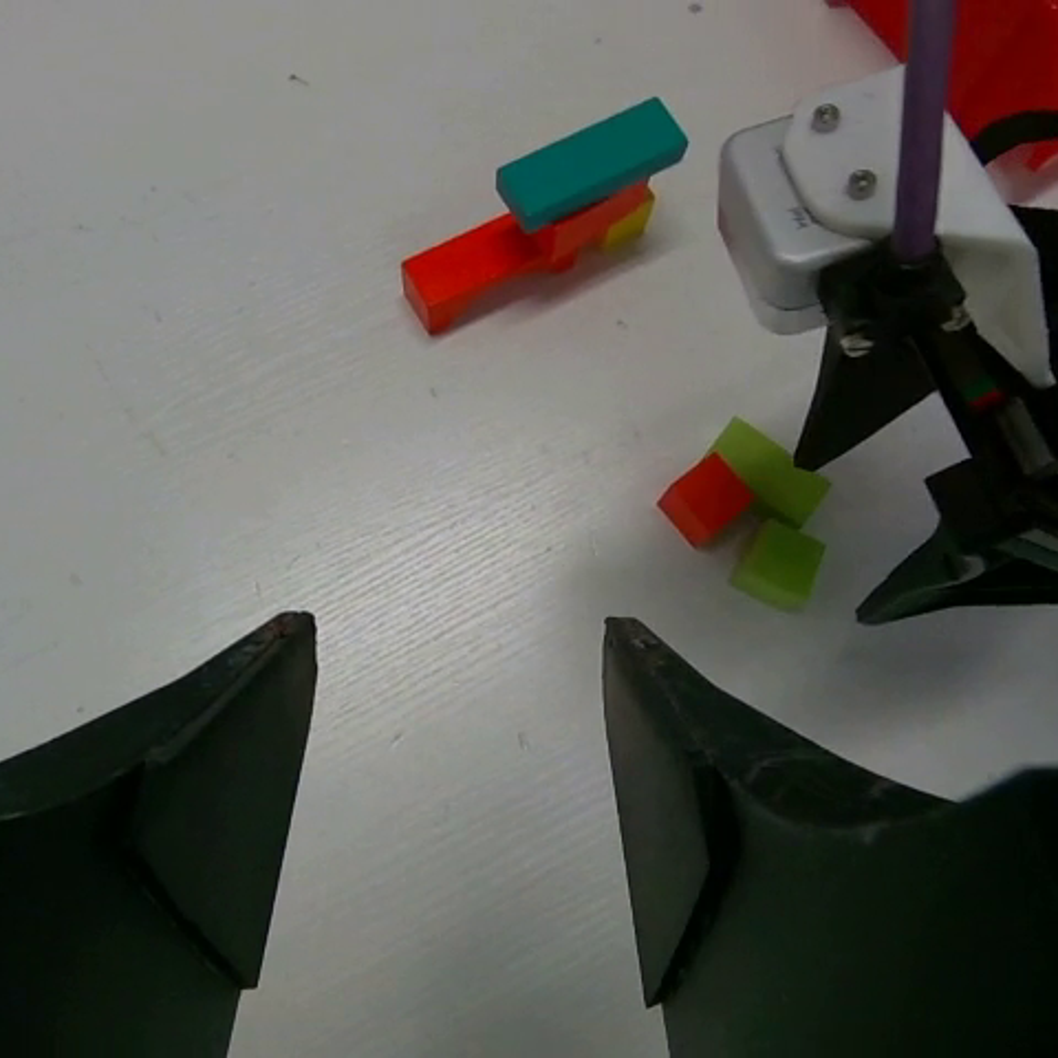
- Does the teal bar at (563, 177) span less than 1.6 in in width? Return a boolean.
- true
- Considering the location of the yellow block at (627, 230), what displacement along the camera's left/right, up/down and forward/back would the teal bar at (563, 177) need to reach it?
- right 1.3 in / down 0.1 in / forward 2.1 in
